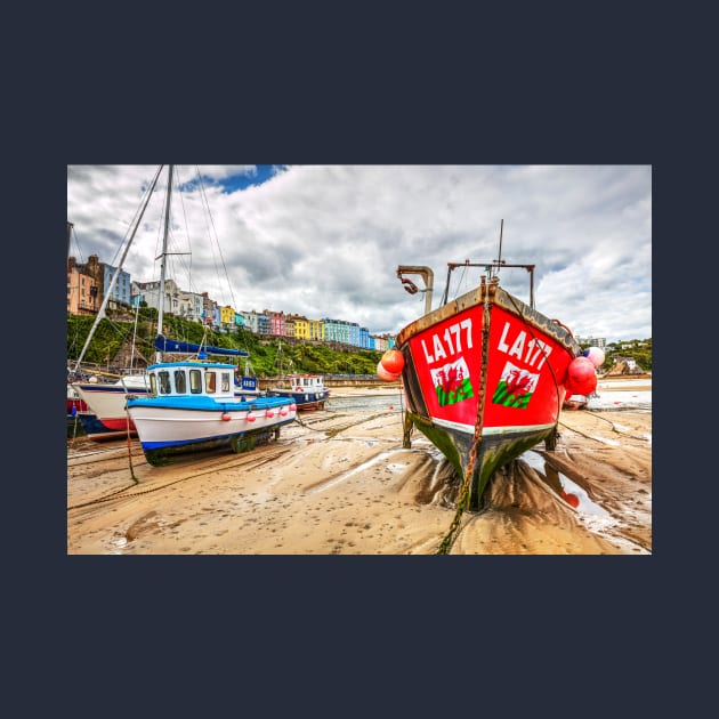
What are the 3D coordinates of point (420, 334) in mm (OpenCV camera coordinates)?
(968, -389, 5152)

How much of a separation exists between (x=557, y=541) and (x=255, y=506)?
13.5 feet

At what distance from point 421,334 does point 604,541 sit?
3410 mm

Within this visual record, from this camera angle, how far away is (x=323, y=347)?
7238cm

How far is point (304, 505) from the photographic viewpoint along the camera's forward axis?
499cm

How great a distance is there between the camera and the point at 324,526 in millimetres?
4188

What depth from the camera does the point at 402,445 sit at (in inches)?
367

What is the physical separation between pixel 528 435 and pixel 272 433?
825cm

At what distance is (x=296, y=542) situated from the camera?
382 centimetres

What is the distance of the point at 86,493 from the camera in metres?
5.99

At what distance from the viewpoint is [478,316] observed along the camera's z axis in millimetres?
4203

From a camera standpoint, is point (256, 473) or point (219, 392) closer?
point (256, 473)

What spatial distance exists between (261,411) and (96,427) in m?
7.18

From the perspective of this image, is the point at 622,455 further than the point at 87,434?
No

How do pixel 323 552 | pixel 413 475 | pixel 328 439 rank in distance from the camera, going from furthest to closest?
pixel 328 439
pixel 413 475
pixel 323 552

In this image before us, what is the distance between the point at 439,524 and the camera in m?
4.20

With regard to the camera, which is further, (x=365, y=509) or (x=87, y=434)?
(x=87, y=434)

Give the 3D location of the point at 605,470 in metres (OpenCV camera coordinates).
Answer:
(5.05, 2.29, 6.68)

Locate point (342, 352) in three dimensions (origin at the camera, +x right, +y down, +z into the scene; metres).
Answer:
(-3.84, -1.72, 75.44)

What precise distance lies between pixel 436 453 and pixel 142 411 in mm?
6917

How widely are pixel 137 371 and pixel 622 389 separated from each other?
37.4 m

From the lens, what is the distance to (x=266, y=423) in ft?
32.4

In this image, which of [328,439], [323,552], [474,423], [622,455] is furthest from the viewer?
[328,439]
